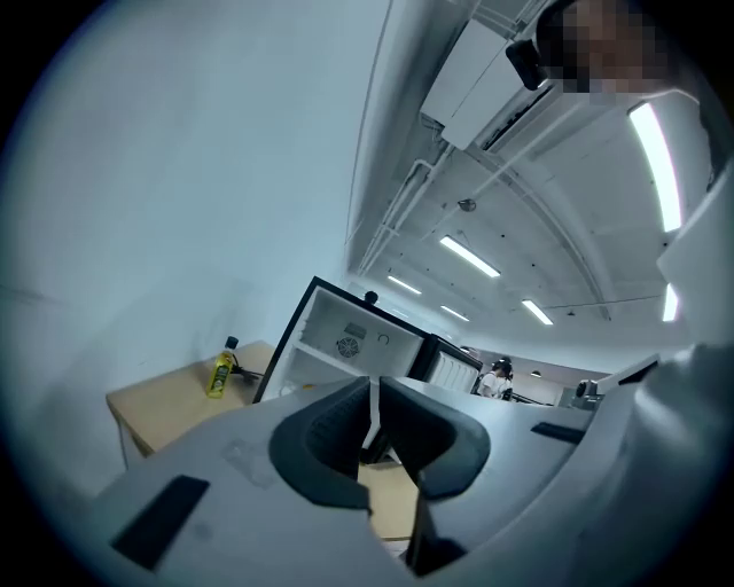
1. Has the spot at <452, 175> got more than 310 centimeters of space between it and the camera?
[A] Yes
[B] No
B
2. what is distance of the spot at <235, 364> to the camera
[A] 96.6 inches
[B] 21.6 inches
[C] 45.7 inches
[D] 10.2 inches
B
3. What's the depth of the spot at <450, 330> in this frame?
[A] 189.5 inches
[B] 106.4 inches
A
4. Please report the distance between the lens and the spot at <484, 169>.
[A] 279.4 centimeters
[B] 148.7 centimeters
B
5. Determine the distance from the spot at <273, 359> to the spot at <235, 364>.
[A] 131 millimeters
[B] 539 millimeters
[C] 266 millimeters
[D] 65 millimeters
C
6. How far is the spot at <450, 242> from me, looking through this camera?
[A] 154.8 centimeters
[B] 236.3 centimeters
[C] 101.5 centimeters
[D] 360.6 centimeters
B
